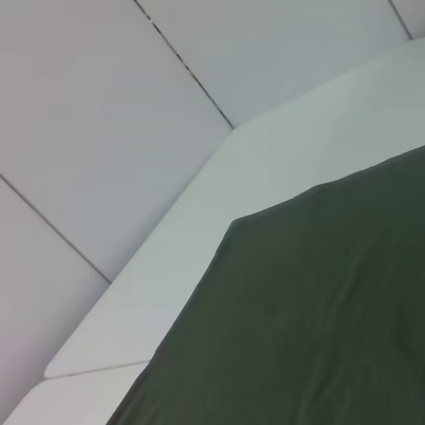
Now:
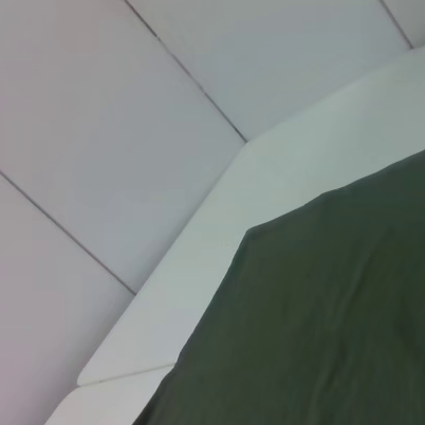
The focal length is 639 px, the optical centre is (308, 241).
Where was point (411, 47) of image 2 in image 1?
[410, 37]
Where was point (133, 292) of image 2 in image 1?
[108, 280]
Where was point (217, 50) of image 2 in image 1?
[207, 31]
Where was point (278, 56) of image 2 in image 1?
[271, 41]
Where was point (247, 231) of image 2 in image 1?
[233, 221]
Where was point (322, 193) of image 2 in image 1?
[315, 186]
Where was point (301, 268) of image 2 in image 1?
[290, 265]
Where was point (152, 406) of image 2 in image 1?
[125, 406]
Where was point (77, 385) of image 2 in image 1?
[45, 377]
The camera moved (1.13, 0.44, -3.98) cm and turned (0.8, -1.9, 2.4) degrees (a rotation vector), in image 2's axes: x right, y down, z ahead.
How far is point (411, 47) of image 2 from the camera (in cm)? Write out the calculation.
In image 1: (410, 37)
Lens distortion: small
Without the rotation = (410, 37) rotated by (-0.8, 1.9, -2.4) degrees = (423, 41)
Disparity in x = 423 − 411 = 12 px
Pixels from centre = 423 − 308 = 115 px
Depth = (focal length × move right − pixels from centre × move ahead) / disparity = (639 × 1.13 − 115 × (-3.98)) / 12 = (722.07 − (-457.7)) / 12 = 1179.77 / 12 = 98.3 cm
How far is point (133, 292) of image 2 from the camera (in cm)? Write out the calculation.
In image 1: (108, 280)
Lens distortion: small
Without the rotation = (108, 280) rotated by (-0.8, 1.9, -2.4) degrees = (133, 296)
Disparity in y = 296 − 292 = 4 px, too small to triangulate
Depth ≈ 102.3 cm
